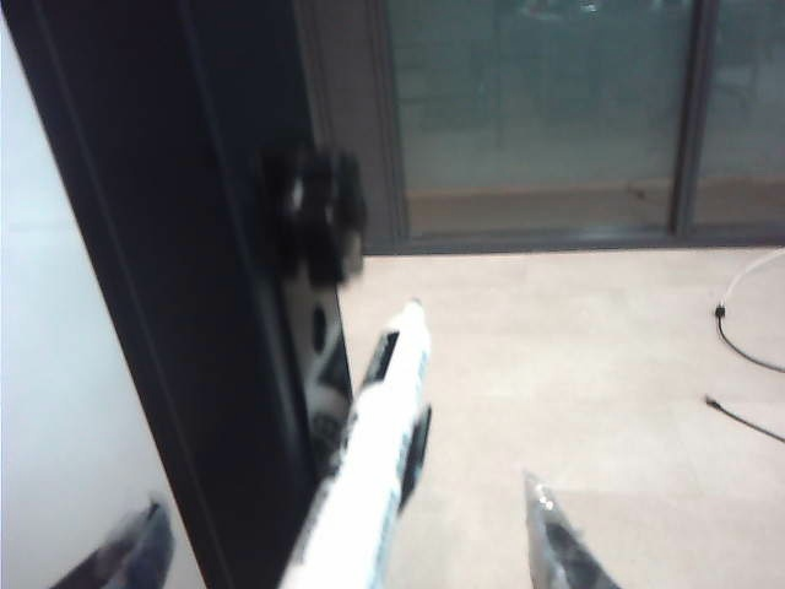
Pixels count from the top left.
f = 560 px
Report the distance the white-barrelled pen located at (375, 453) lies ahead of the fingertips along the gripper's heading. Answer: 1.1 cm
